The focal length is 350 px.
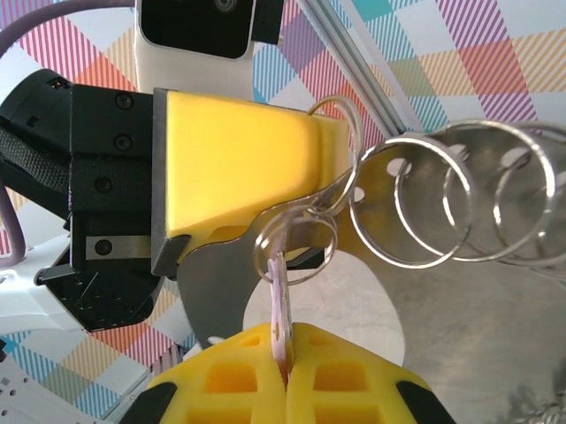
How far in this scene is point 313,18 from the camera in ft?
2.310

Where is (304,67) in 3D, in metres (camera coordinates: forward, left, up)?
(0.731, -0.055, 0.308)

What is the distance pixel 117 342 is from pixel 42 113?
70.6 cm

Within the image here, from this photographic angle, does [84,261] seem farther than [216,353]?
Yes

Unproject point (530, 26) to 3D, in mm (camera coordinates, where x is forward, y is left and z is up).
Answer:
(425, -310, 230)

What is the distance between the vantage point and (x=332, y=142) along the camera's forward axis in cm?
6.8

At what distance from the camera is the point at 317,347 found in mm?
77

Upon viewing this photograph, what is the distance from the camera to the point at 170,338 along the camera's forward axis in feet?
2.616

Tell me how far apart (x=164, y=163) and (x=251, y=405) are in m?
0.053

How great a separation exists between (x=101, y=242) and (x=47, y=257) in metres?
0.164

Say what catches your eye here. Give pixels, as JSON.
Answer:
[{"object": "keys", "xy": [281, 296]}, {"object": "small split ring", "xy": [296, 238]}]

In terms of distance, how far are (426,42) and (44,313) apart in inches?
24.86

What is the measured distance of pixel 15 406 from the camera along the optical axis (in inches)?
14.92

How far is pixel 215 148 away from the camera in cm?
7.3

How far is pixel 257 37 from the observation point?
146 mm

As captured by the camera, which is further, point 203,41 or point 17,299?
point 17,299

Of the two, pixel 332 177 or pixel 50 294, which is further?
pixel 50 294

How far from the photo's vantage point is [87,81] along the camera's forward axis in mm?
605
